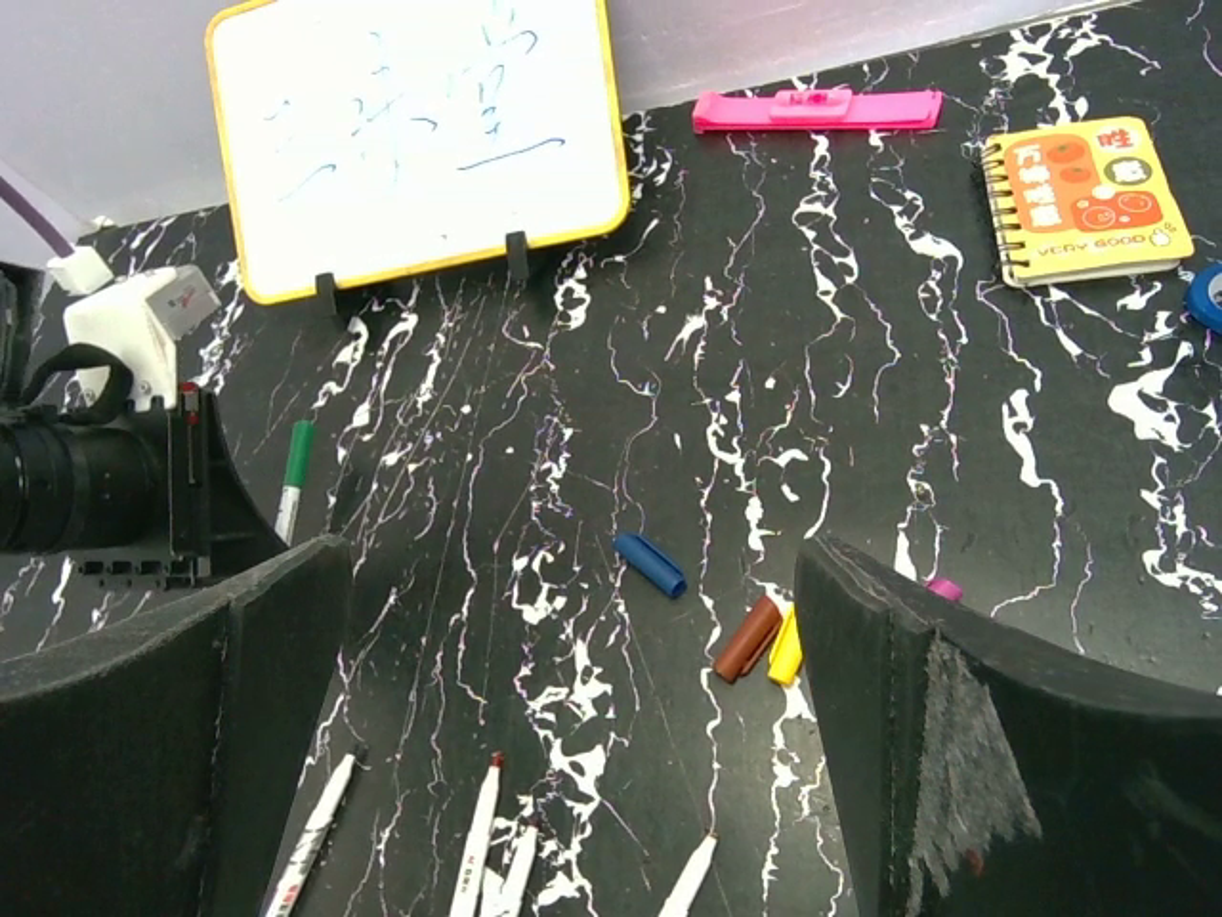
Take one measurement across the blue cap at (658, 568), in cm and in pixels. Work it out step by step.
Actual size ≈ 4.4 cm
Edge pixels: (618, 534), (684, 590)
Size in pixels = √((684 − 618)² + (590 − 534)²) = 87 px
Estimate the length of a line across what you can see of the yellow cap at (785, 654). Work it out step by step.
Actual size ≈ 3.3 cm
Edge pixels: (783, 685), (789, 610)
Size in pixels = √((789 − 783)² + (685 − 610)²) = 75 px
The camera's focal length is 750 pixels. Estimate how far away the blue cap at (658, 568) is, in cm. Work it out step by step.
Depth = focal length × actual size / size in pixels = 750 × 4.4 / 87 = 37.9 cm
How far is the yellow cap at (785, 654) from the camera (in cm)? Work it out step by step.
Depth = focal length × actual size / size in pixels = 750 × 3.3 / 75 = 33.0 cm
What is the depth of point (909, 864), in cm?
9.6
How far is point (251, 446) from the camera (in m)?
0.52
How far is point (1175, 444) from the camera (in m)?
0.33
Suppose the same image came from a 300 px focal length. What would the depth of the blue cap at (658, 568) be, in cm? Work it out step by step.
Depth = focal length × actual size / size in pixels = 300 × 4.4 / 87 = 15.2 cm
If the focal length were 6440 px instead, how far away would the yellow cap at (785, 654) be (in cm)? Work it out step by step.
Depth = focal length × actual size / size in pixels = 6440 × 3.3 / 75 = 283.4 cm
